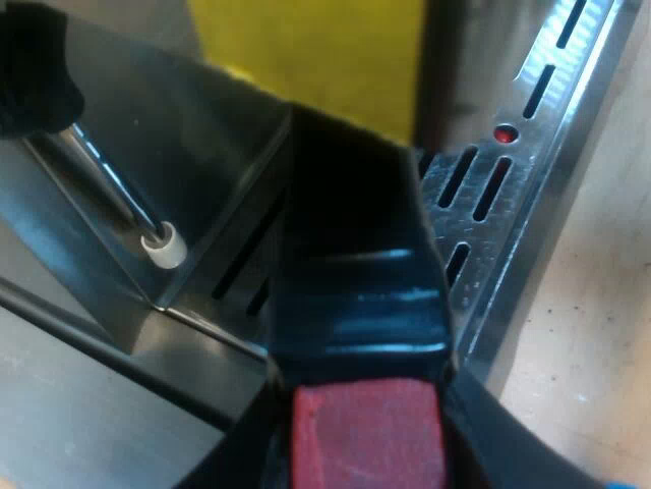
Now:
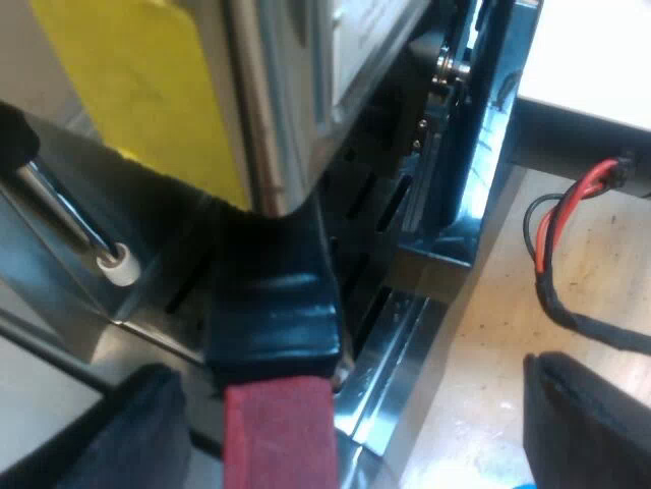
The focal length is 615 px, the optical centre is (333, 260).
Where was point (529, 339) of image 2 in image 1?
[602, 325]
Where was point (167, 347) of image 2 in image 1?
[215, 336]
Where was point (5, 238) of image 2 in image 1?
[43, 215]
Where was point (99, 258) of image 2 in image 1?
[143, 238]
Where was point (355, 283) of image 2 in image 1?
hidden
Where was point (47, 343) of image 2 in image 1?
[85, 333]
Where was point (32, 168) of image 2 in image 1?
[75, 132]
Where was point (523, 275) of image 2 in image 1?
[593, 253]
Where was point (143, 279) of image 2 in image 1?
[188, 262]
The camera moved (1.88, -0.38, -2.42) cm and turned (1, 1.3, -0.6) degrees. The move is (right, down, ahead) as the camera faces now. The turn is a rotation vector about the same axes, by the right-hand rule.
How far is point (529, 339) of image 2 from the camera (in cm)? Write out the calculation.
In image 1: (602, 325)
Lens distortion: small
With the camera's turn undone = (602, 325) rotated by (-1, -1.3, 0.6) degrees = (585, 338)
Disparity in x = 585 − 529 = 56 px
Pixels from centre = 585 − 333 = 252 px
Depth = (focal length × move right − pixels from centre × move ahead) / disparity = (615 × 1.88 − 252 × (-2.42)) / 56 = (1156.2 − (-609.84)) / 56 = 1766.04 / 56 = 31.5 cm
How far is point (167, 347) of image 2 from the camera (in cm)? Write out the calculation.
In image 1: (215, 336)
Lens distortion: small
With the camera's turn undone = (215, 336) rotated by (-1, -1.3, 0.6) degrees = (199, 346)
Disparity in x = 199 − 167 = 32 px
Pixels from centre = 199 − 333 = -134 px
Depth = (focal length × move right − pixels from centre × move ahead) / disparity = (615 × 1.88 − (-134) × (-2.42)) / 32 = (1156.2 − 324.28) / 32 = 831.92 / 32 = 26.0 cm
